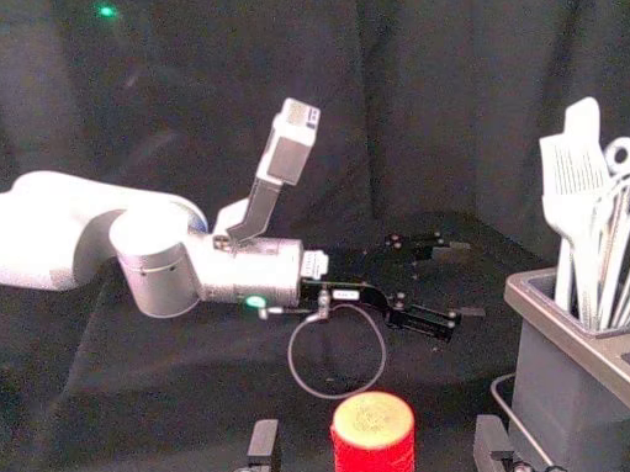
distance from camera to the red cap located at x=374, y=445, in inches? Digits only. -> 6
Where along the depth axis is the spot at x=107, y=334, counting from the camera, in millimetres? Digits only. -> 544
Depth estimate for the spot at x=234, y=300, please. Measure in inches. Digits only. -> 16
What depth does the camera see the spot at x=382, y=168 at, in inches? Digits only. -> 33
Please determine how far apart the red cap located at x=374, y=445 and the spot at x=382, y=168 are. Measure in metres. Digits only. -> 0.72
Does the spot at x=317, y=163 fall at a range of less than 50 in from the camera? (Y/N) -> Y
